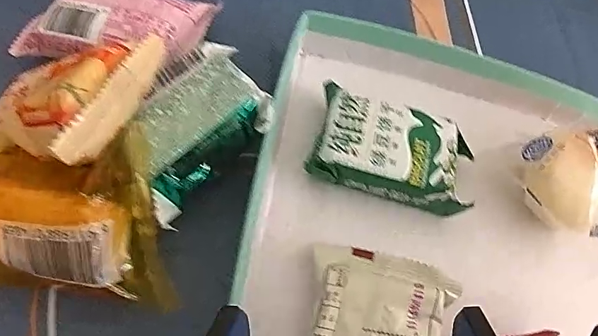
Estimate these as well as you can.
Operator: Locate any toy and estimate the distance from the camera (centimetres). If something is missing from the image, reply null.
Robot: null
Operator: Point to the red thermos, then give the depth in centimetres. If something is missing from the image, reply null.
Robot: null
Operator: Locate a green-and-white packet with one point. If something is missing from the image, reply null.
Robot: (388, 156)
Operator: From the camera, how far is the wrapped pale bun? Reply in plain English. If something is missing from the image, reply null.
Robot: 18.9 cm.
